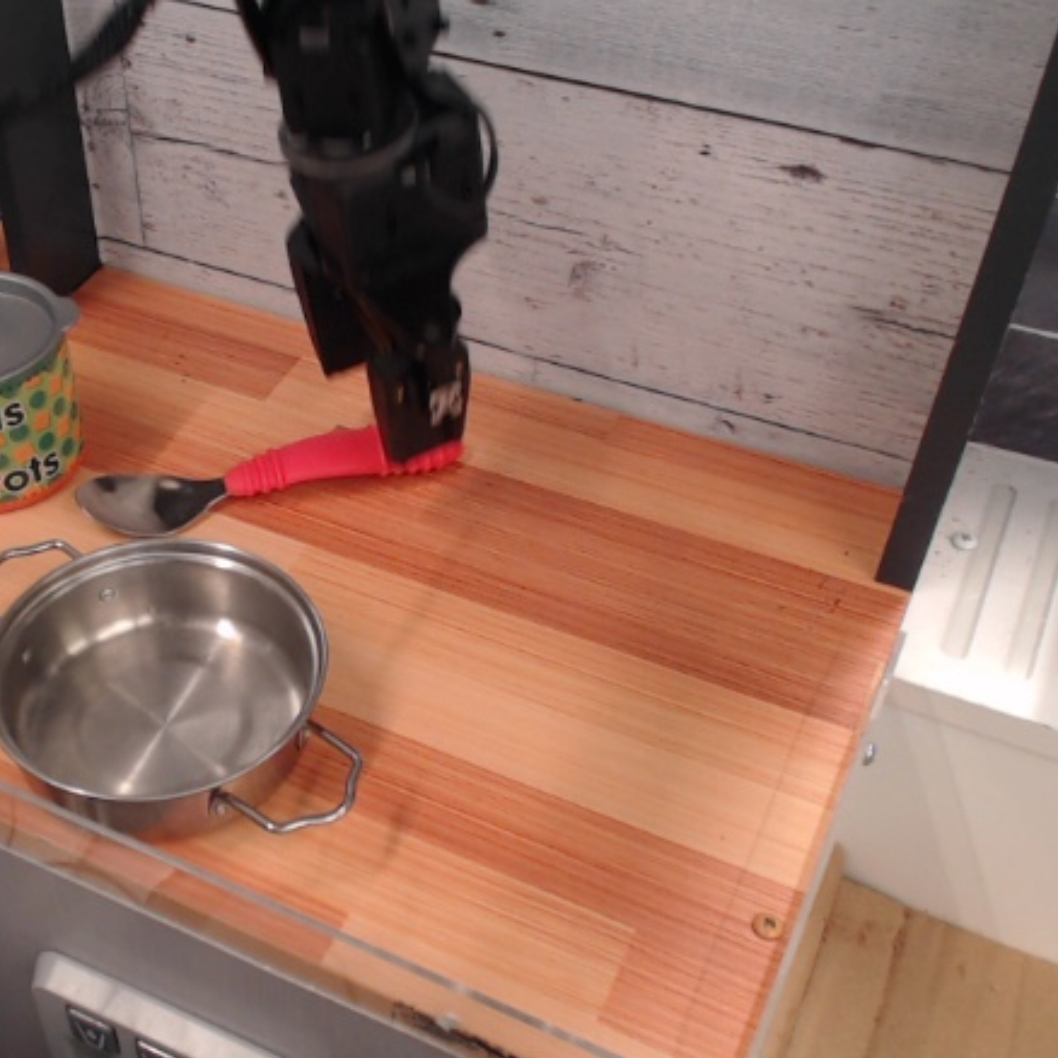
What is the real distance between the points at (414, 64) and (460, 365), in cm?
9.1
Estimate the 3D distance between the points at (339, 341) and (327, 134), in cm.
11.3
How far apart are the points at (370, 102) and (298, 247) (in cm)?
9.1
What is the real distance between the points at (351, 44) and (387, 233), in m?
0.063
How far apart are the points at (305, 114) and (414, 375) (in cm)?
8.2
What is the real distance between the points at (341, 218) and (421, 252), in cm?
3.2
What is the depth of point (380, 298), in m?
0.435
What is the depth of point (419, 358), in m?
0.435
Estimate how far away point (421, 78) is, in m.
0.400
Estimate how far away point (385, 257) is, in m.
0.437
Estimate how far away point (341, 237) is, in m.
0.428
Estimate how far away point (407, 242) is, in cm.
43.6
